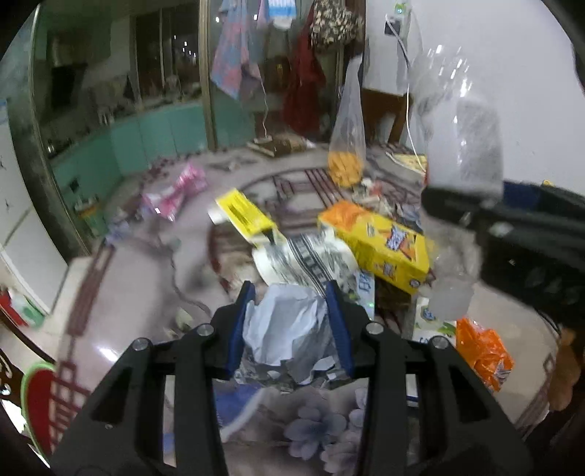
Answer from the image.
Looking at point 254,127 and point 457,264, the camera sits closer to point 457,264.
Looking at point 393,59 and point 282,418, the camera sits closer to point 282,418.
Looking at point 264,156 and point 201,56, the camera sits closer to point 264,156.
In the real scene, point 201,56 and point 383,294 are separated by 114.1 cm, point to point.
In camera coordinates, point 383,294 has a depth of 22.3 cm.
As the crow flies, point 264,156 to point 457,264 is 55.7 cm.
